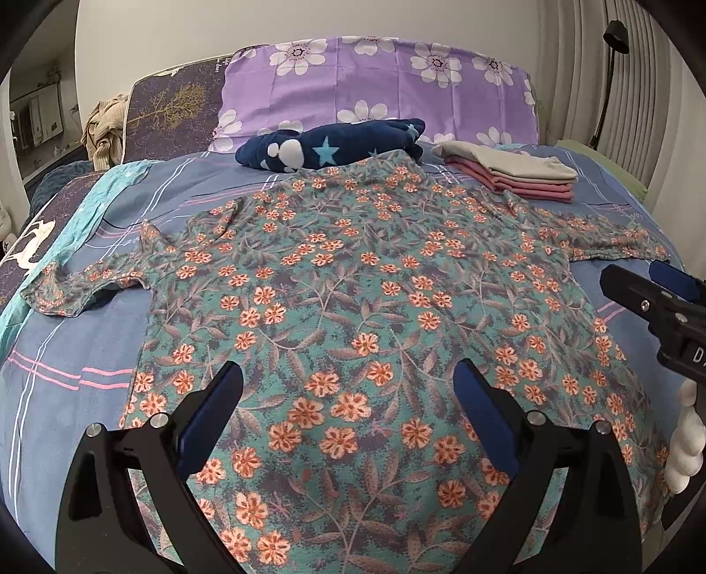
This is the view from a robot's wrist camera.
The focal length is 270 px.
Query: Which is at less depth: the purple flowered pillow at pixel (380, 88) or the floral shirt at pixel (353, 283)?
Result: the floral shirt
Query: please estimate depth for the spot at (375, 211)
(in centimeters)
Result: 31.8 centimeters
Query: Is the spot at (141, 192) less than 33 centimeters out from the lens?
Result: nope
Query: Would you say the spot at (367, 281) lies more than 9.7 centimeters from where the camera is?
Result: yep
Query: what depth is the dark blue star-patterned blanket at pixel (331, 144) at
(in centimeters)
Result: 43.8 centimeters
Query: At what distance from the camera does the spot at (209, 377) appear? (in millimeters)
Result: 161 millimeters
